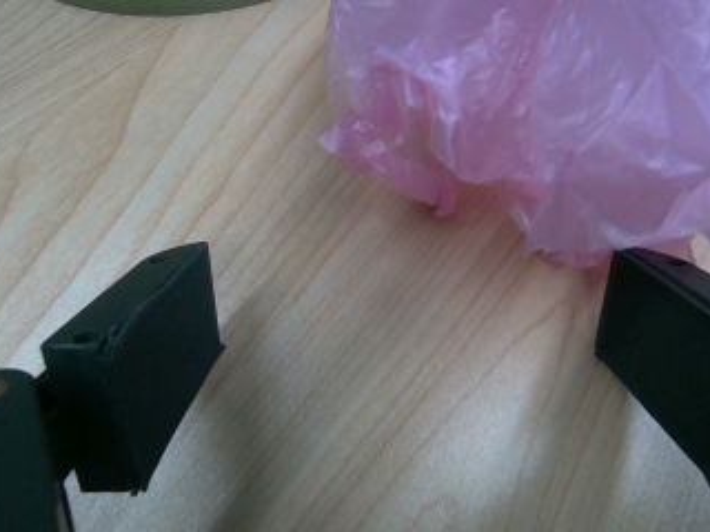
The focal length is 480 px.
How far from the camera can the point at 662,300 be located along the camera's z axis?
0.074 m

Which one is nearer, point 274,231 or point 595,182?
point 595,182

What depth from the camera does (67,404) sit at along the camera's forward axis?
62 millimetres

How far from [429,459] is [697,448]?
0.044 metres

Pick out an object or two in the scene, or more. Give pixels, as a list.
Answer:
- green bin (165, 5)

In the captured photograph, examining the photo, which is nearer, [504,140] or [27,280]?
[504,140]

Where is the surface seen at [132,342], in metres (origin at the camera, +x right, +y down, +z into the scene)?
(-0.030, 0.010, 0.064)

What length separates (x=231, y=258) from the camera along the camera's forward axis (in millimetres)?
111

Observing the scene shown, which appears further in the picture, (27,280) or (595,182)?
(27,280)

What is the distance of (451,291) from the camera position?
0.106 meters

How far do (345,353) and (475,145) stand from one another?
0.161ft

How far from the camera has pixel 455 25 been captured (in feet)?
0.248

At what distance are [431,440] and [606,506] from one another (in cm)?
3.4

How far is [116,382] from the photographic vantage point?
0.202ft

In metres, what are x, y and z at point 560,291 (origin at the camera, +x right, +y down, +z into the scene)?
(0.045, 0.006, 0.105)

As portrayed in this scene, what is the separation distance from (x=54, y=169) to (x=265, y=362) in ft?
0.249

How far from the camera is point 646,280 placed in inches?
3.02

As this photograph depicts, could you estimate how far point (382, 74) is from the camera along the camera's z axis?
0.259ft
